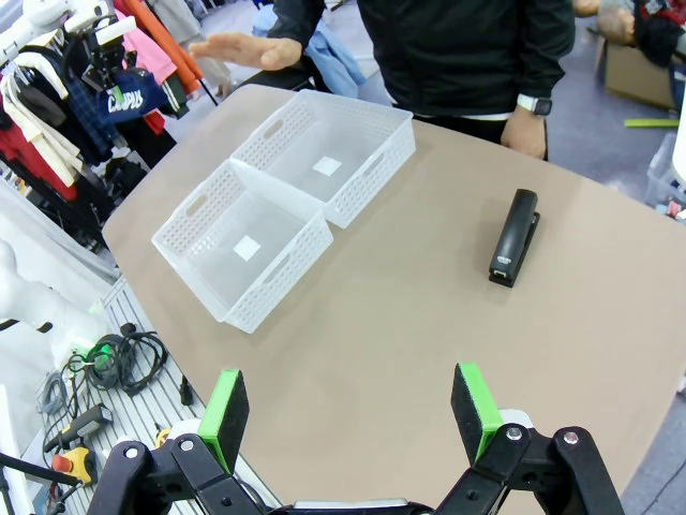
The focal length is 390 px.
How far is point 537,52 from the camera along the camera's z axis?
0.50m

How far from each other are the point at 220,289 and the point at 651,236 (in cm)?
66.2

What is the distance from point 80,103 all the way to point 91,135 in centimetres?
17.9

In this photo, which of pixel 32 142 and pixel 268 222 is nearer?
pixel 268 222

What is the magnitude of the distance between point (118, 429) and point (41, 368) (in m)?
1.56

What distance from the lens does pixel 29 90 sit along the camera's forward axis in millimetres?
1240

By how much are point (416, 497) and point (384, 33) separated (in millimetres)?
723

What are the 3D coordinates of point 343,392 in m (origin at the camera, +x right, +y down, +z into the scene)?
(0.000, 0.156, 0.464)

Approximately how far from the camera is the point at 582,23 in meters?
2.13

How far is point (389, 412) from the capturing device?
1.407 feet

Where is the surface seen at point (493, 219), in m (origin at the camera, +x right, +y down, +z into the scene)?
(0.208, -0.064, 0.511)

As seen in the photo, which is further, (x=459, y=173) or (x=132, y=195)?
(x=132, y=195)

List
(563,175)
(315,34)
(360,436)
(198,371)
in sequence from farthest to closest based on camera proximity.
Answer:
(315,34) → (198,371) → (563,175) → (360,436)

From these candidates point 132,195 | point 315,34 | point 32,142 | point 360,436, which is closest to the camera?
point 360,436

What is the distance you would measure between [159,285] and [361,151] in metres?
0.46

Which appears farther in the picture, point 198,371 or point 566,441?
point 198,371

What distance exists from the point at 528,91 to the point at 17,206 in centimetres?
222.9

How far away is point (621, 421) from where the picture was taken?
320 mm

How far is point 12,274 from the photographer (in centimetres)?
65.7

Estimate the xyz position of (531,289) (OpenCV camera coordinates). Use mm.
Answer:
(230, 29, 441)

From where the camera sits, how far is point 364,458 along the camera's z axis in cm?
41.0

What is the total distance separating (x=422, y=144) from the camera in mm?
638

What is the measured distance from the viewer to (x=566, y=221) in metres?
0.47
